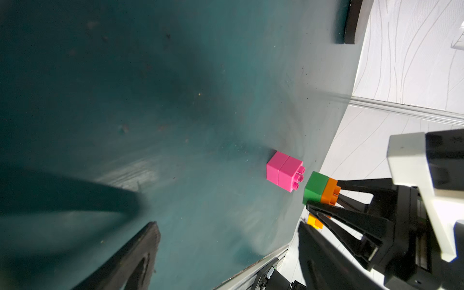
the green brick @ [318, 180] span: 34 millimeters
the pink brick @ [279, 158] ↔ the green brick @ [318, 180] distance: 52 millimeters
the pink brick @ [279, 158] camera distance: 219 millimeters
